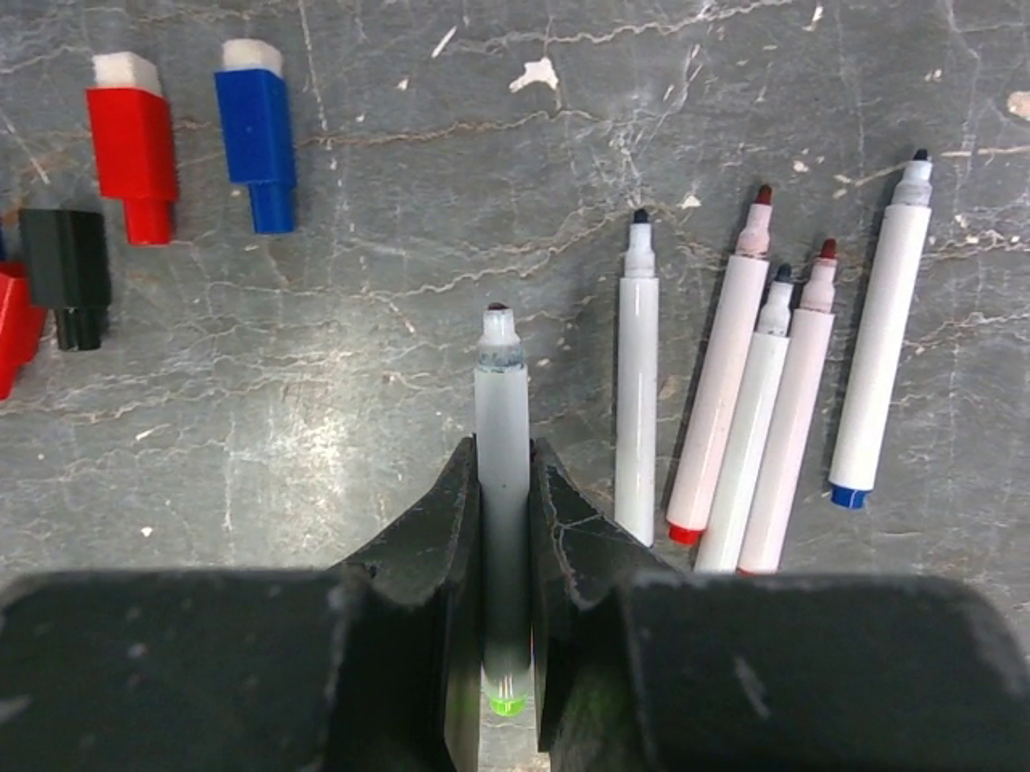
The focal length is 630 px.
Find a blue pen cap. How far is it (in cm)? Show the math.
Position in the image: (251, 95)
Edges: (248, 70), (271, 233)
Size in the image = sqrt((271 - 248)^2 + (233 - 70)^2) = 165 px
True size ≈ 3.4 cm
Depth = focal length * true size / size in the image = 630 * 3.4 / 165 = 13.0 cm
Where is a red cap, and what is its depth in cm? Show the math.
Position in the image: (131, 119)
Edges: (126, 89), (143, 244)
Size in the image = sqrt((143 - 126)^2 + (244 - 89)^2) = 156 px
True size ≈ 3.3 cm
Depth = focal length * true size / size in the image = 630 * 3.3 / 156 = 13.3 cm
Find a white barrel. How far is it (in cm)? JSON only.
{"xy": [760, 385], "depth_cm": 14.7}
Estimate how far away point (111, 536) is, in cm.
17.0
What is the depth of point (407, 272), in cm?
15.4
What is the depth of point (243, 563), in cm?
17.0
